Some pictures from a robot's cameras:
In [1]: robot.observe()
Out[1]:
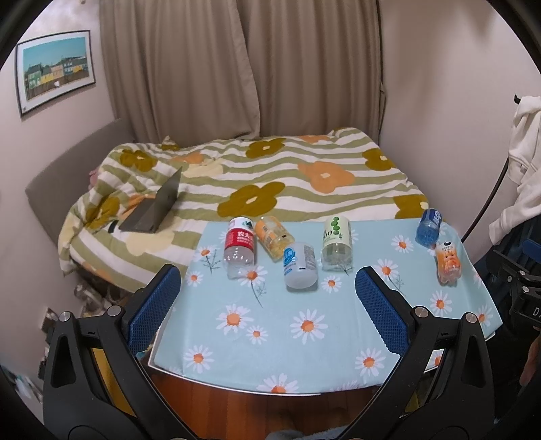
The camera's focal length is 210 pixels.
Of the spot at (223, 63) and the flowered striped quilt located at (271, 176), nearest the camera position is the flowered striped quilt located at (271, 176).
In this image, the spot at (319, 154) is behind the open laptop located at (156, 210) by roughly 18 inches.
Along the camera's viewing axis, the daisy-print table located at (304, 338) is 12 inches out.
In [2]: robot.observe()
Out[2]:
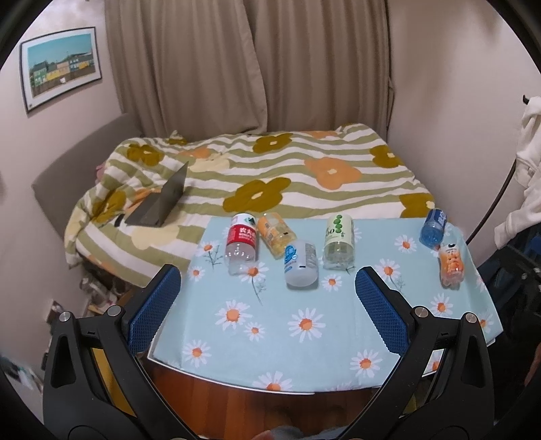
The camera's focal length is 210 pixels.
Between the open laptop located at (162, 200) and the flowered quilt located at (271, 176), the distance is 20 inches.
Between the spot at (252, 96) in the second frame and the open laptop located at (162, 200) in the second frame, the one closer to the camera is the open laptop located at (162, 200) in the second frame.
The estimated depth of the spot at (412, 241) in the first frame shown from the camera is 17 inches.
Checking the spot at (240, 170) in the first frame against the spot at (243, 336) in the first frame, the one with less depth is the spot at (243, 336) in the first frame.
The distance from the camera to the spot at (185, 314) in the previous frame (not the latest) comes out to 14 inches.
